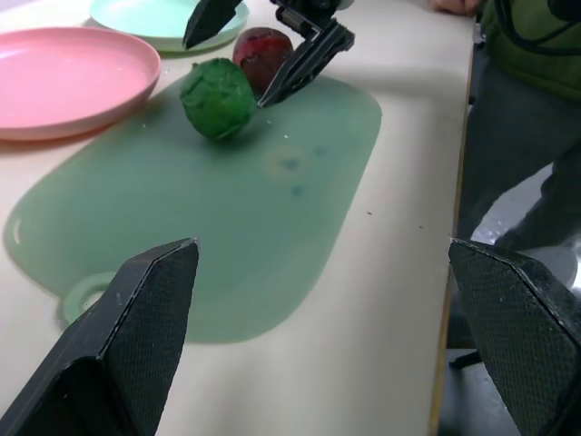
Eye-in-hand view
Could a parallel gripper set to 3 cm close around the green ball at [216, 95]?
no
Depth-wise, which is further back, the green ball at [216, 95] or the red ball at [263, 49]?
the red ball
